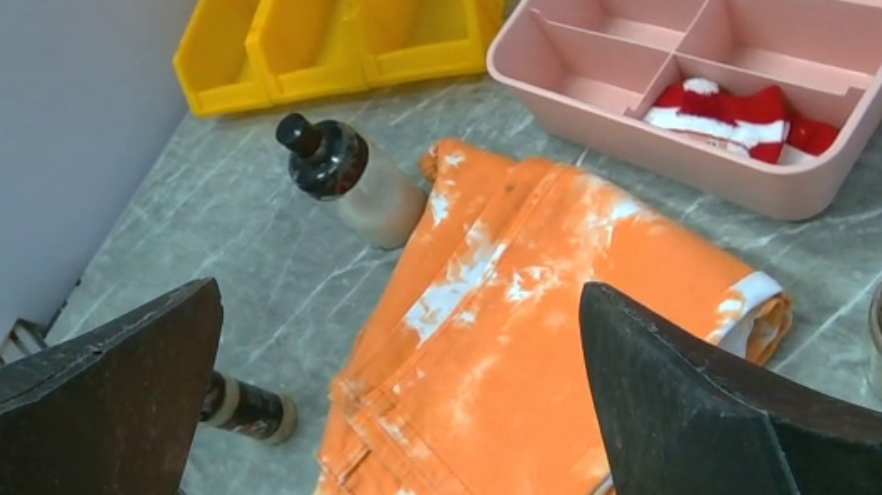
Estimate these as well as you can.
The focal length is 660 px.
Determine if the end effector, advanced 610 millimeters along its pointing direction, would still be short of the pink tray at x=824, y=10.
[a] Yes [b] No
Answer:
b
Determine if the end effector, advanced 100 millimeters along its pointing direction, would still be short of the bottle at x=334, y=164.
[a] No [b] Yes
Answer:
b
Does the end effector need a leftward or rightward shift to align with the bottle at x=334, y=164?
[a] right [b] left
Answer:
b
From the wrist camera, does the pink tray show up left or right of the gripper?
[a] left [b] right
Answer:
b
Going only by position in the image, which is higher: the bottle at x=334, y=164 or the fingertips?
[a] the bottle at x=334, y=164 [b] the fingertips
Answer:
a
